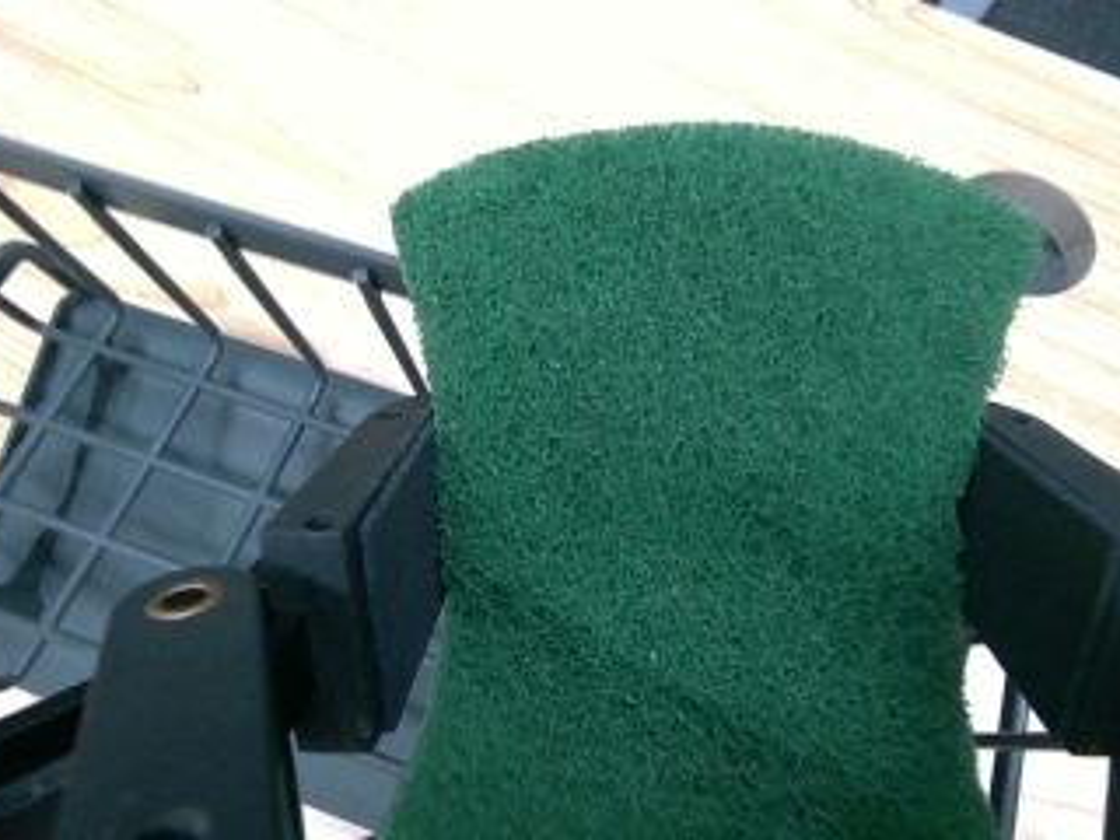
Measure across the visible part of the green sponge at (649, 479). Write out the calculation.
Physical size ≈ 5.9 cm
Opposite edges: (437, 478), (962, 481)
Size in the image = √((962 - 437)² + (481 - 478)²) = 525 px
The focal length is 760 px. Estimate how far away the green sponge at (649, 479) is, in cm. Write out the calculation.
Depth = focal length × physical size / size in the image = 760 × 5.9 / 525 = 8.5 cm
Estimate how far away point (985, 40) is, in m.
0.285
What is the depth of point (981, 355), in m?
0.082
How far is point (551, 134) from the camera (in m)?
0.265
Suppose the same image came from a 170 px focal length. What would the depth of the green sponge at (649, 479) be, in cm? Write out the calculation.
Depth = focal length × physical size / size in the image = 170 × 5.9 / 525 = 1.9 cm
